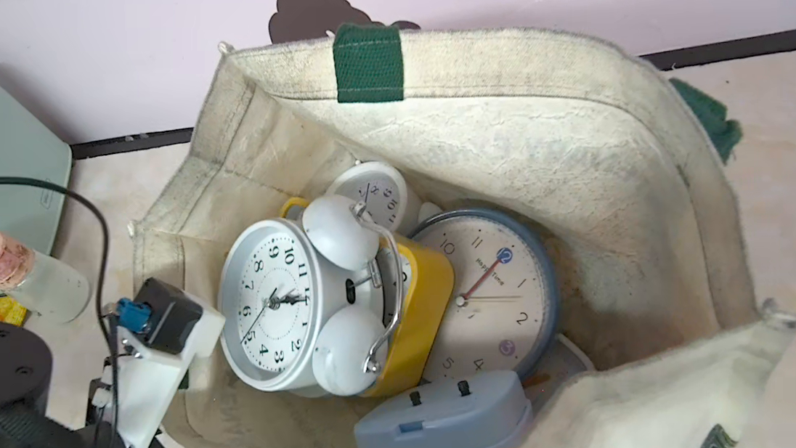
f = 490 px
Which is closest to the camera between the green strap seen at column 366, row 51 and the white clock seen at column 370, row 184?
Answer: The green strap, I think.
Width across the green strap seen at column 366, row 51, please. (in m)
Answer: Around 0.041m across.
